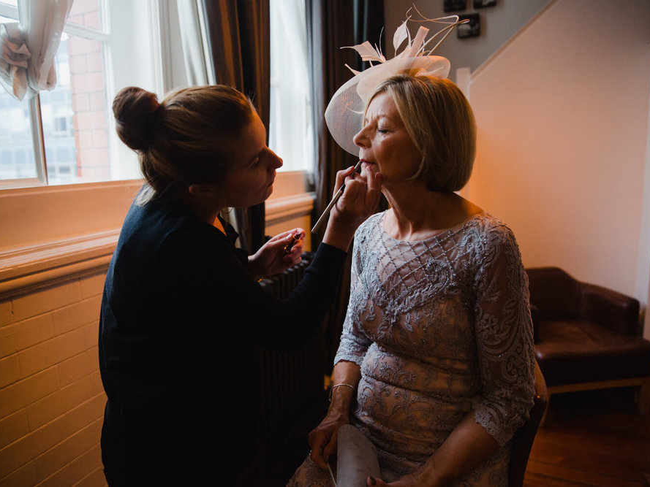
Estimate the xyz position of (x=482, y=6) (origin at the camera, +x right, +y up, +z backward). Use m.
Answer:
(1.13, 1.72, -3.32)

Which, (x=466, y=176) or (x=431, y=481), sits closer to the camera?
(x=431, y=481)

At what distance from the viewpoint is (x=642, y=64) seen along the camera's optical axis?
2733 mm

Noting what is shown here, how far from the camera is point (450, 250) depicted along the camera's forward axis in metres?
1.10

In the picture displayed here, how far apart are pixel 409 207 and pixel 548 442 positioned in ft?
6.14

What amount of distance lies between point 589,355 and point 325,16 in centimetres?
237

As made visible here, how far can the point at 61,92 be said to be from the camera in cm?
156

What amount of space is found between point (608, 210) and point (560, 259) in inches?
16.2

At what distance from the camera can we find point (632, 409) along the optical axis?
105 inches

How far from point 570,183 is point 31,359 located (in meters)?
3.02

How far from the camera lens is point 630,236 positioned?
9.55ft

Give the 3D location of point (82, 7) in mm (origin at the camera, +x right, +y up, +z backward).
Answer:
(-878, 857, -1615)

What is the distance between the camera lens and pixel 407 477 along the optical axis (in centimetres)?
103

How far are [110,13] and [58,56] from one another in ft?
0.94

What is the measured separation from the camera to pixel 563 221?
301 cm

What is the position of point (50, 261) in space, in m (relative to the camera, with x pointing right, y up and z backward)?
(-0.72, -0.05, -1.16)

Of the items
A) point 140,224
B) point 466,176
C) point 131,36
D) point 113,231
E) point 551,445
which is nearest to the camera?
point 140,224

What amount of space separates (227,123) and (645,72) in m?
2.90

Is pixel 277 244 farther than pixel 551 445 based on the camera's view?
No

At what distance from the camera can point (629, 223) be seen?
2893 mm

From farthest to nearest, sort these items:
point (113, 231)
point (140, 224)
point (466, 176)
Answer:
point (113, 231) → point (466, 176) → point (140, 224)

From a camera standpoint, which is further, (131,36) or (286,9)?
(286,9)

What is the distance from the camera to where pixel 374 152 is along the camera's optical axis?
1196 mm
